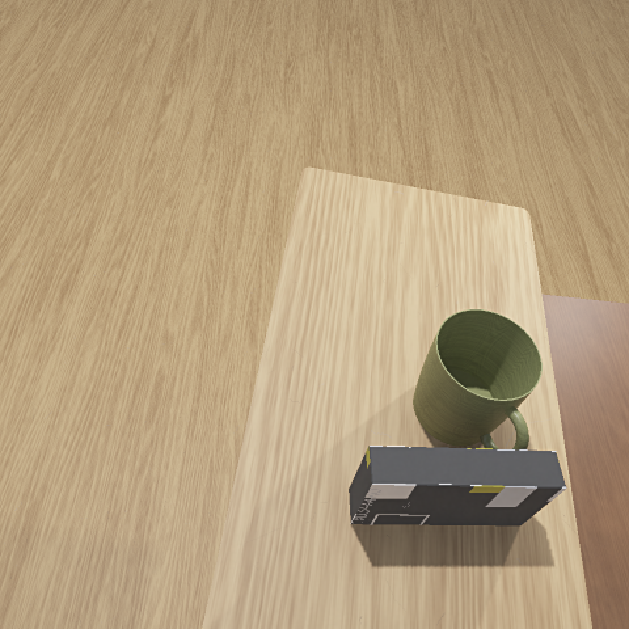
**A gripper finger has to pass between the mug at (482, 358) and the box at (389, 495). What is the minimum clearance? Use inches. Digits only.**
0.3

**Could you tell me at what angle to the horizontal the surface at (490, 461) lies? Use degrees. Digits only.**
0

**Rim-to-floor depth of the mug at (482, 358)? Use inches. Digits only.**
3.5

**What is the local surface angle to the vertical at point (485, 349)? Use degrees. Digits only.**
3

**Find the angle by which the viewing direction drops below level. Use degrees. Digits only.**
52

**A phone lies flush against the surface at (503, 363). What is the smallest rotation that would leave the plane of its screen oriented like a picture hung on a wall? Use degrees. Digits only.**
3

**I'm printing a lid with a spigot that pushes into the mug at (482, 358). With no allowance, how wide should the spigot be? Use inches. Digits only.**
3.5

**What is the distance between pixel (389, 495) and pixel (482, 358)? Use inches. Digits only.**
7.3

